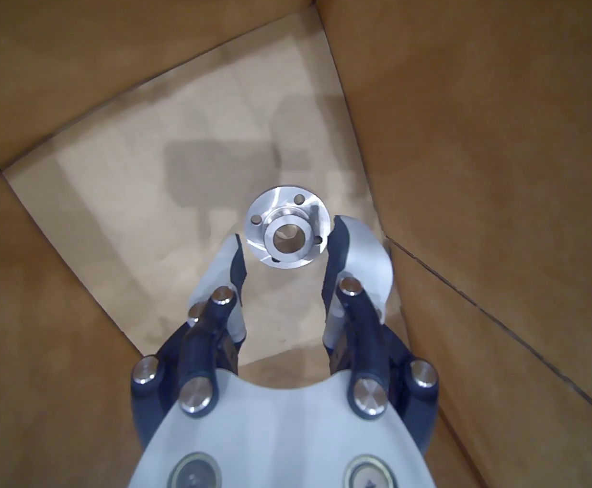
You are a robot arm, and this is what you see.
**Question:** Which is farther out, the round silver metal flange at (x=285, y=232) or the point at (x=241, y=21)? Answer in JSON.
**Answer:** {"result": "round silver metal flange at (x=285, y=232)"}

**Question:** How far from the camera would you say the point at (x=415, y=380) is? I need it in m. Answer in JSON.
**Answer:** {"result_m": 0.067}

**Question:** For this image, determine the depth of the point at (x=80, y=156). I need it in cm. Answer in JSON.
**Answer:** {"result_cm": 12.7}

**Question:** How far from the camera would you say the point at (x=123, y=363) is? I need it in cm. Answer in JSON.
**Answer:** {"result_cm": 16.9}

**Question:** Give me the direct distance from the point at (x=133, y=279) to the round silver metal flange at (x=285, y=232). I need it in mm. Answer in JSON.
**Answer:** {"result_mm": 115}

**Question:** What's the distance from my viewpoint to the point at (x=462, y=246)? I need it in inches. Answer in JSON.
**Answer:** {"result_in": 3.3}

